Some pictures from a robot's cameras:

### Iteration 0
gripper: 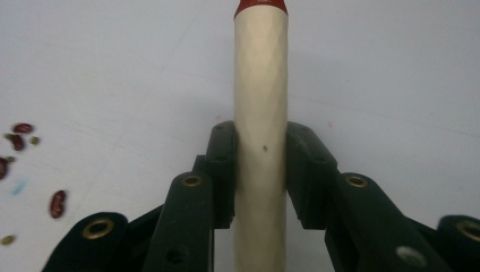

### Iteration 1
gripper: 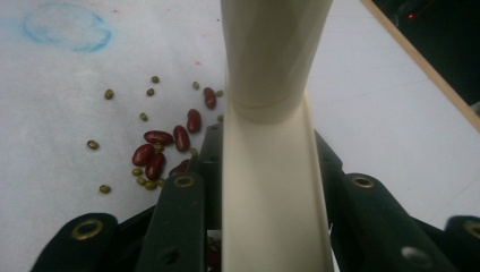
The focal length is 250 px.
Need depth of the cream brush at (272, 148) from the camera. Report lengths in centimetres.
Around 8.2 cm
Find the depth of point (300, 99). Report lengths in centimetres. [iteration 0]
Around 17.7 cm
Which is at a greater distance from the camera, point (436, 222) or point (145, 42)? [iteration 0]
Point (145, 42)
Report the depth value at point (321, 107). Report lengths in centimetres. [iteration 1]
Around 21.1 cm
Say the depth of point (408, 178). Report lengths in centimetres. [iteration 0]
Around 14.5 cm
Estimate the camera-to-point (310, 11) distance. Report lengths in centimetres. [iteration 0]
Around 22.2 cm
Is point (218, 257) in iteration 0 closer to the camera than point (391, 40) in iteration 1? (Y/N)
Y
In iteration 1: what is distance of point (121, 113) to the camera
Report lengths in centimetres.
Around 14.3 cm
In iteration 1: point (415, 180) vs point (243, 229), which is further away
Point (415, 180)
